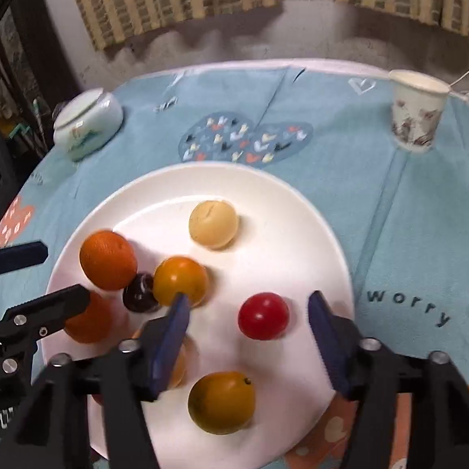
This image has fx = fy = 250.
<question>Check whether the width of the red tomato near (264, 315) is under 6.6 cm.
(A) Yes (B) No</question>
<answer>(A) Yes</answer>
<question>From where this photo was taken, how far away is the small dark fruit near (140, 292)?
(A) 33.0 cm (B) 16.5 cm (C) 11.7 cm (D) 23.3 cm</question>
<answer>(B) 16.5 cm</answer>
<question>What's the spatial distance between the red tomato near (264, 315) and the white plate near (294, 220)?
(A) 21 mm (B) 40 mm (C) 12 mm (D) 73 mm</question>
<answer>(D) 73 mm</answer>
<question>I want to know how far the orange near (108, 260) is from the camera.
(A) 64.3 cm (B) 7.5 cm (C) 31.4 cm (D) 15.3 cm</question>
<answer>(D) 15.3 cm</answer>
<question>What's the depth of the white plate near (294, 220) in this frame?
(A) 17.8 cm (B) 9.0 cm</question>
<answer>(A) 17.8 cm</answer>
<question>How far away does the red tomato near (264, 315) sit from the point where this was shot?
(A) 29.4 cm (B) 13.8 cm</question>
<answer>(B) 13.8 cm</answer>
